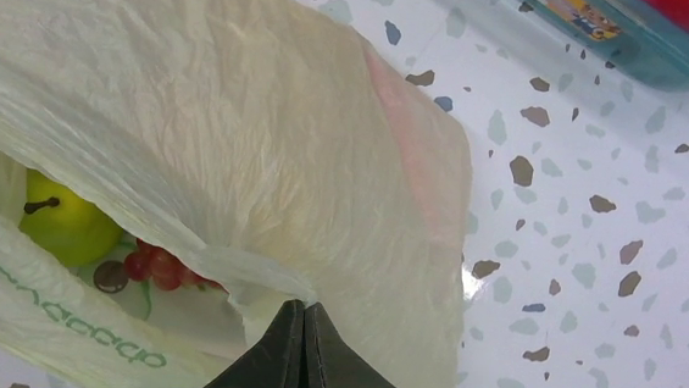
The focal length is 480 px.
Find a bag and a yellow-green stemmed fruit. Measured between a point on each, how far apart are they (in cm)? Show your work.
Bag: at (234, 126), depth ≈ 27.0 cm
Yellow-green stemmed fruit: at (61, 222), depth ≈ 26.5 cm
Gap across the image ≈ 11.0 cm
Depth gap = 27.0 − 26.5 = 0.5 cm
Straight-line distance = √(gap across the image² + depth gap²) = √(11.0² + 0.5²) = 11.0 cm
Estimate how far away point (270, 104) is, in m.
0.281
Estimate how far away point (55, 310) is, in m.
0.174
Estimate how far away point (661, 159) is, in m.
0.327
